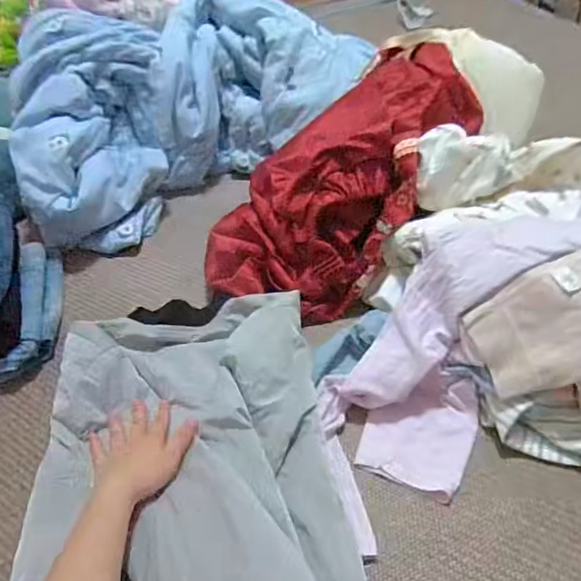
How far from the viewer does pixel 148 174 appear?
884 millimetres

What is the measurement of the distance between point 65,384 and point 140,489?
174 mm

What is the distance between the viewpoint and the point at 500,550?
1.486ft

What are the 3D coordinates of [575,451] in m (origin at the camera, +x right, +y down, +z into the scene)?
(0.271, 0.154, 0.506)

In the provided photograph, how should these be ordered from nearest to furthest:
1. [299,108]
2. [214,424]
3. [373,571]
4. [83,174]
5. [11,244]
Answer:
[373,571] < [214,424] < [11,244] < [83,174] < [299,108]

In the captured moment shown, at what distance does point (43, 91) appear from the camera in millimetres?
874

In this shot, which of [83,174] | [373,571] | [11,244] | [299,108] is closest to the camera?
[373,571]

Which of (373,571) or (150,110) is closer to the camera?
(373,571)

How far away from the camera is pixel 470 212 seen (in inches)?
24.58

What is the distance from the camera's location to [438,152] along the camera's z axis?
26.16 inches

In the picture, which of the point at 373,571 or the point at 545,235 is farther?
the point at 545,235

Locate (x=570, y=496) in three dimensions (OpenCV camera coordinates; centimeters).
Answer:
(25.7, 19.0, 48.3)

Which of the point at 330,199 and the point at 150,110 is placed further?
the point at 150,110

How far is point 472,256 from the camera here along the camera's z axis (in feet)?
1.848

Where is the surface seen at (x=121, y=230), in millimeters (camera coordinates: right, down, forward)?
(-273, -96, 840)

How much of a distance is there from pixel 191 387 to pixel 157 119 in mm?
548

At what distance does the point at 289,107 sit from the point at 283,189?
0.245 m

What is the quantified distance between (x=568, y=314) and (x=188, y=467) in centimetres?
39.3

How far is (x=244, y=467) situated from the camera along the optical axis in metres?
0.491

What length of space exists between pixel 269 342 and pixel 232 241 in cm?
19.9

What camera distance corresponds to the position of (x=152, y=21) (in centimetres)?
102.2

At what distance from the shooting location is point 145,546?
0.442 m

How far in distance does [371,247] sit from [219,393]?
264 mm
